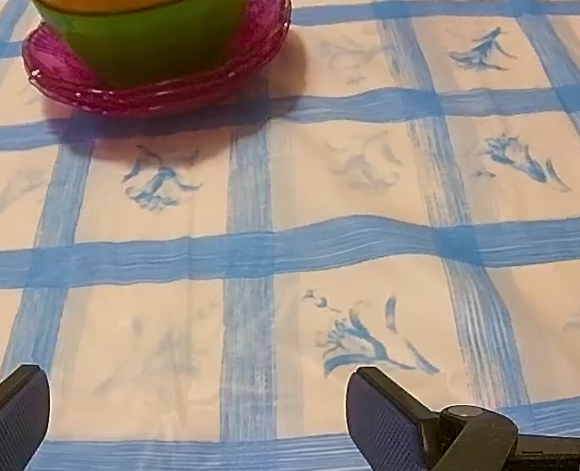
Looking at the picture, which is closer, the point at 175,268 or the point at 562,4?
the point at 175,268

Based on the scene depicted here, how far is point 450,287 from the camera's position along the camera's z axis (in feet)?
1.031

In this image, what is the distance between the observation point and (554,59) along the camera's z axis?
44.3 centimetres

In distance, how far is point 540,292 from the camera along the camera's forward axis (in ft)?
1.045

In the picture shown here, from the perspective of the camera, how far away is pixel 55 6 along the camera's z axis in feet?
1.166

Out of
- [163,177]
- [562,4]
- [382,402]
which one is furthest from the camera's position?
[562,4]

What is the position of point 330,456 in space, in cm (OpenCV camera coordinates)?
(1.9, 9.3, 27.2)

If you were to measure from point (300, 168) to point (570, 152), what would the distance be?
166 millimetres

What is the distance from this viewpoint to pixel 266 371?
30.2cm

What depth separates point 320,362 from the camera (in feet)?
0.992

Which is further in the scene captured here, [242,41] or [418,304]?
[242,41]

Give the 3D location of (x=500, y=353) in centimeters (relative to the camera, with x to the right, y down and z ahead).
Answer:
(9.5, 5.2, 28.6)

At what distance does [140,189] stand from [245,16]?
0.137 metres

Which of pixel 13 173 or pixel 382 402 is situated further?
pixel 13 173

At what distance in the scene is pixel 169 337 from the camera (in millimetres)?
317

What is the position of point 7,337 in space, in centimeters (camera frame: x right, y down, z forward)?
(-14.4, 5.4, 32.1)

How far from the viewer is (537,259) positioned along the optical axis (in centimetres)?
33.2

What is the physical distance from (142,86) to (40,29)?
120 mm

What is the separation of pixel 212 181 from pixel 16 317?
13.6cm

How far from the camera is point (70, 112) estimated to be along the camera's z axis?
440 millimetres

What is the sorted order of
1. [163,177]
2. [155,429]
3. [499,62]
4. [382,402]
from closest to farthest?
[382,402] < [155,429] < [163,177] < [499,62]

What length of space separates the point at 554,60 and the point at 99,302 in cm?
34.7

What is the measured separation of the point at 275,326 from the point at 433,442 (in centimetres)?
22.2
